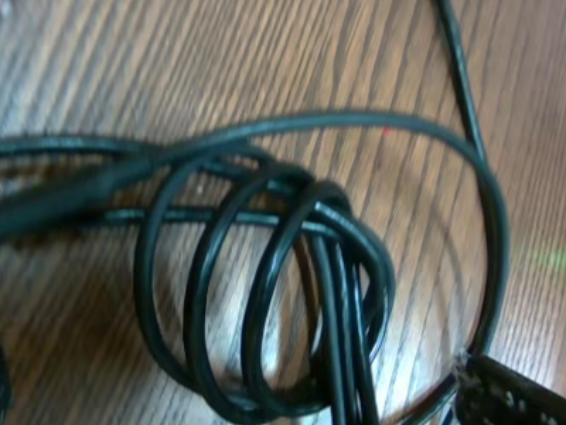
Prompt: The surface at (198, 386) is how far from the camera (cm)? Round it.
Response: 11 cm

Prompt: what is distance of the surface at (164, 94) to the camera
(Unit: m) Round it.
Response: 0.13 m

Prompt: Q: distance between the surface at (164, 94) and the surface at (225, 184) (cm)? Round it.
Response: 3 cm

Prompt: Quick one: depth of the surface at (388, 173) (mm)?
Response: 167 mm

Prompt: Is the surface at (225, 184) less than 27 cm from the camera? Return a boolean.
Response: true

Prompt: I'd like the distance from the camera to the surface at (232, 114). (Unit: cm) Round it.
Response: 14 cm

